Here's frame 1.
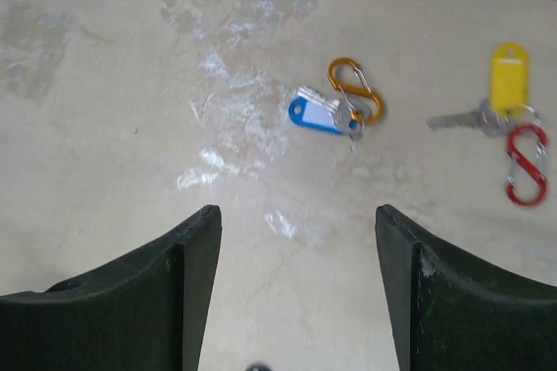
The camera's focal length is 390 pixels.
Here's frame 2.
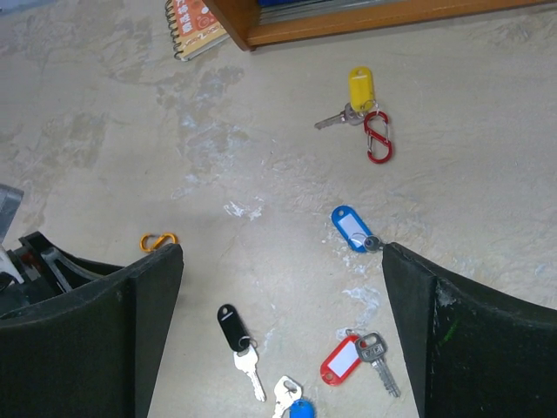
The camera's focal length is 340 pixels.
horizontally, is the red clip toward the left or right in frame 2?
right
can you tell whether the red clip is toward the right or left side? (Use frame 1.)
right
